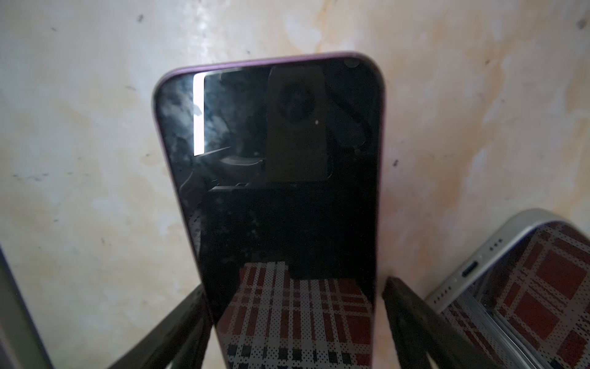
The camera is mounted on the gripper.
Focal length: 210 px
left or right of the jaws: the purple-edged phone at x=242, y=174
(1) right (2) left

(2)

Does pointing the jaws straight at the purple-edged phone at x=242, y=174 require an upward or a downward shift in the gripper camera image?
(1) down (2) up

(2)

